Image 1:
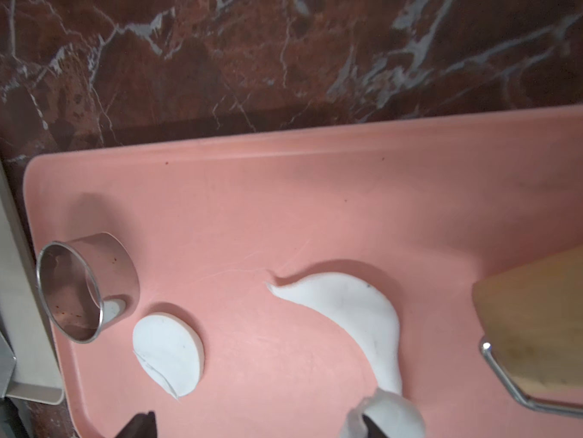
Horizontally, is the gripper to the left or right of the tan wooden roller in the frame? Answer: left
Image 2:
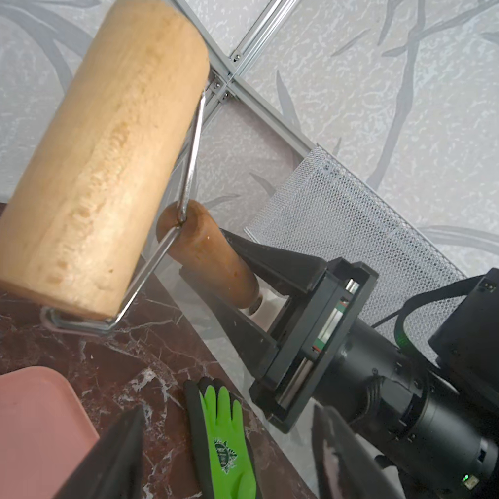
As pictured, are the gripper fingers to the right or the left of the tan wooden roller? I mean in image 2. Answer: right
